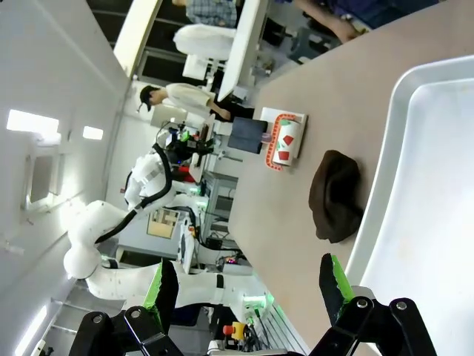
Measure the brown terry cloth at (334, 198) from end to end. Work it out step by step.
Physical size ≈ 14.2 cm
Edge pixels: (331, 150), (338, 241)
Size in the image = √((338 - 331)² + (241 - 150)²) = 91 px
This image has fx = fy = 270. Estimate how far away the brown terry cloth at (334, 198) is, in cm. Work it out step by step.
Depth = focal length · physical size / size in the image = 270 · 14.2 / 91 = 42.1 cm
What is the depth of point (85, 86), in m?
3.188
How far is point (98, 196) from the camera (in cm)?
479.9
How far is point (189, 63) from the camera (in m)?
4.631
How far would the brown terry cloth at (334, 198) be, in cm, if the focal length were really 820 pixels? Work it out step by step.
Depth = focal length · physical size / size in the image = 820 · 14.2 / 91 = 128.0 cm
